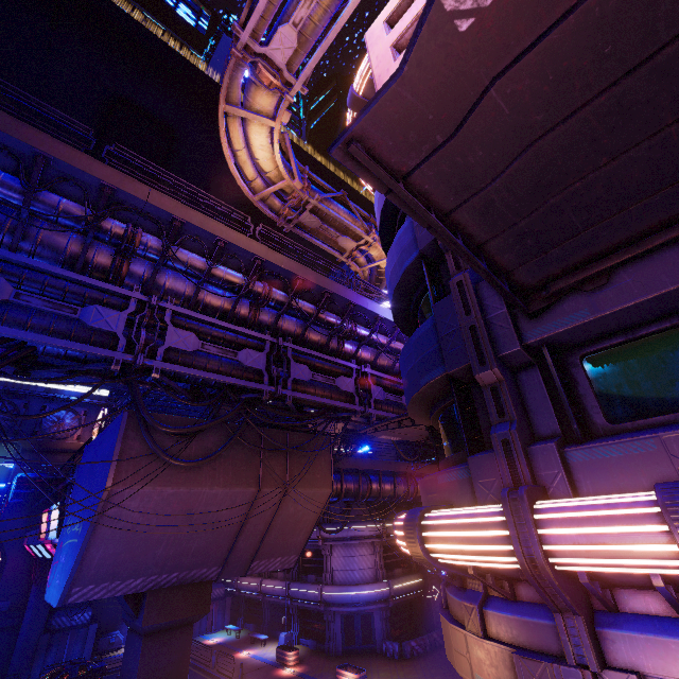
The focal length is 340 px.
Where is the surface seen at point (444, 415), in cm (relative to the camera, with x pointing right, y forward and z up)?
(240, 781, -175)

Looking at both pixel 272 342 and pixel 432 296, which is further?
pixel 272 342

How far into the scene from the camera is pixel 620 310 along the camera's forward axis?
4805mm

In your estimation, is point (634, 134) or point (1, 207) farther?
point (1, 207)

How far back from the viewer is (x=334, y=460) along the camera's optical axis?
20.5 m

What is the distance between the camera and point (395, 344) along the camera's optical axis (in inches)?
752

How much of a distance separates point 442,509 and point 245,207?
2927 inches

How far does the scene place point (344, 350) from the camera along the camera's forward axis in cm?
1761

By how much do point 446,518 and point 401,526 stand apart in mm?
1575

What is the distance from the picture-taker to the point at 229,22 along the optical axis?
252ft

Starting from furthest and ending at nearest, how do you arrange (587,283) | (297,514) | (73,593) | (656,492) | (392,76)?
(297,514) → (73,593) → (587,283) → (656,492) → (392,76)

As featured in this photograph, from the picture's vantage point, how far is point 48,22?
4400 cm

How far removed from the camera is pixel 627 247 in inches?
184

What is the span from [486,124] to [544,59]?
596 millimetres

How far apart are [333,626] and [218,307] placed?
29.3 m

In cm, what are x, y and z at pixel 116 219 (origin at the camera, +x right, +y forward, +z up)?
(-732, 1113, 395)

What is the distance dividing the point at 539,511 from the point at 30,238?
13.8 metres

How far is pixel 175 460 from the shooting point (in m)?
10.7

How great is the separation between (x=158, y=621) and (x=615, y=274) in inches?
734

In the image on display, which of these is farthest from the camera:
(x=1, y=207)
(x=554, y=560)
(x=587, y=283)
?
(x=1, y=207)

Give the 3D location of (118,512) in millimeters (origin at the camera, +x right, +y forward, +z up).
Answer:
(-7737, 11875, -6067)

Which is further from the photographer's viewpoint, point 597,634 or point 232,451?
point 232,451

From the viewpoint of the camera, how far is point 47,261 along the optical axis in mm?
10266
